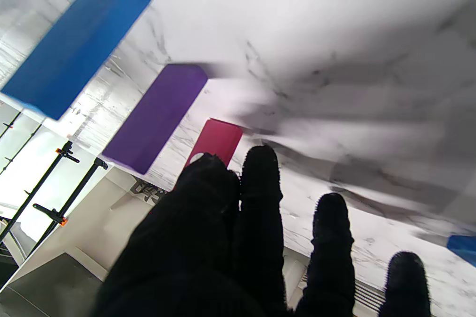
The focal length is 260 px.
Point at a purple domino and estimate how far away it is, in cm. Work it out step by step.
Location: (133, 149)
Endpoints: (122, 164), (190, 64)
Size in pixels = √((190 - 122)² + (164 - 64)²) = 121 px
Physical size ≈ 4.3 cm
Depth = focal length · physical size / size in pixels = 260 · 4.3 / 121 = 9.2 cm
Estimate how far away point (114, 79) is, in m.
0.143
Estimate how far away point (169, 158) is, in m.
0.278
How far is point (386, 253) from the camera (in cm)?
20.9
